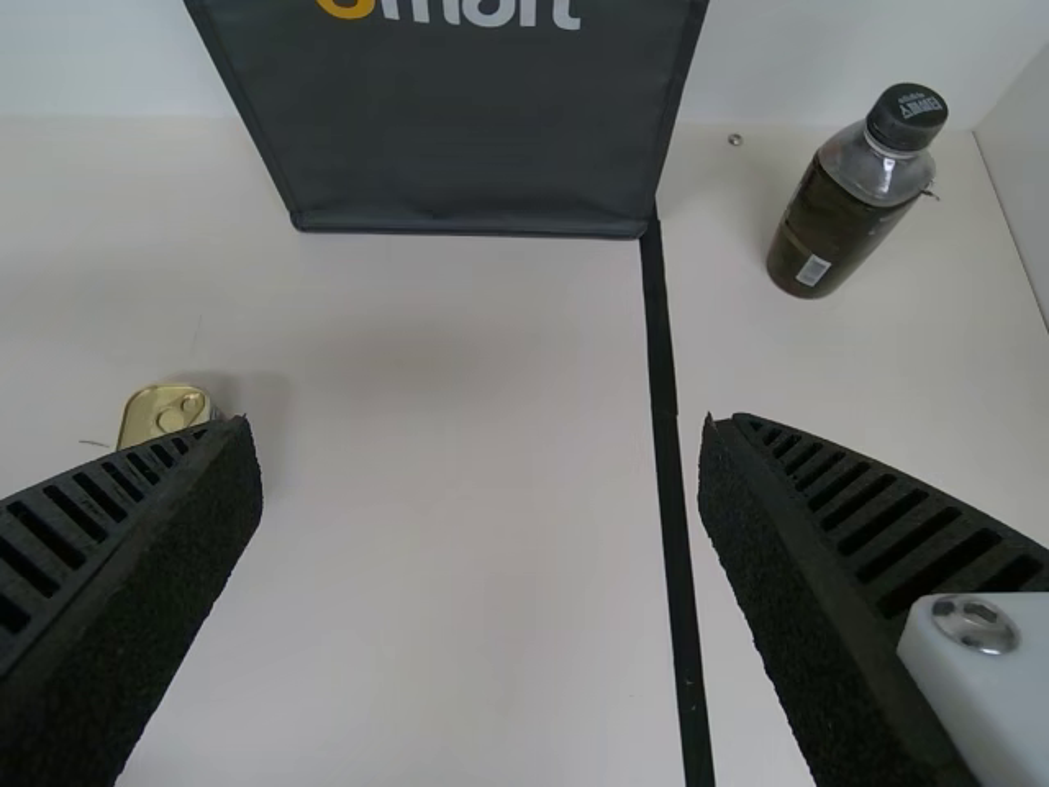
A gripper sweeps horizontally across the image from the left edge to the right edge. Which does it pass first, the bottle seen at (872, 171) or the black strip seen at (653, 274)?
the black strip
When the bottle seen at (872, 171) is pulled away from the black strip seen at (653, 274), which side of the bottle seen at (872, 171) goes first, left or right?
right
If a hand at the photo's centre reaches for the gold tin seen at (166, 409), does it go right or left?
left
